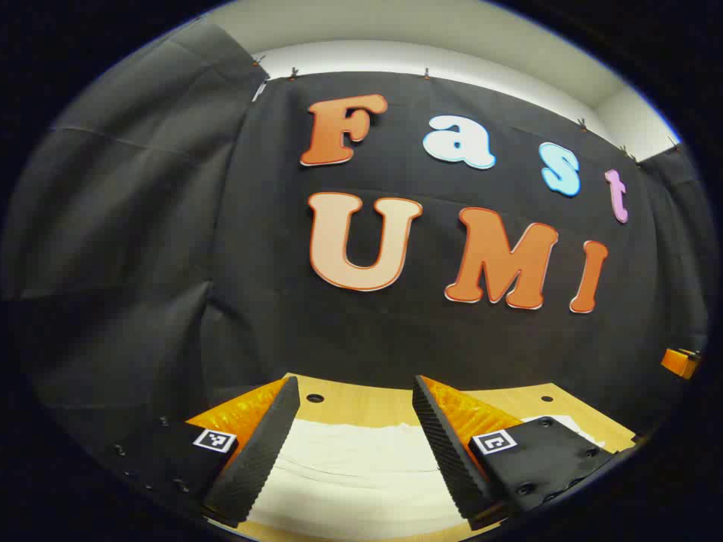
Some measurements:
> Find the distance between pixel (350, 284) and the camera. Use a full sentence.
The depth of pixel (350, 284) is 74.8 cm.
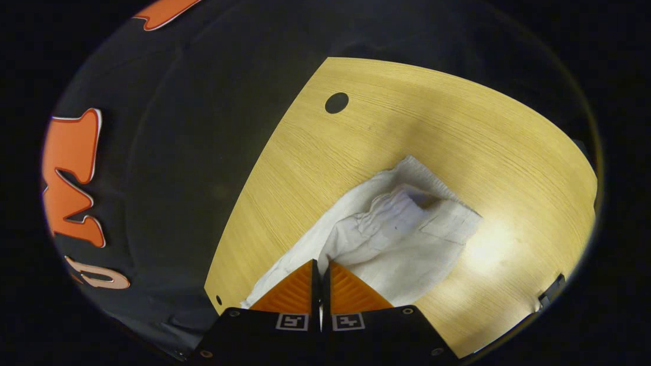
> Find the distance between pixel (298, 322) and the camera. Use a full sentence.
The depth of pixel (298, 322) is 5.9 cm.
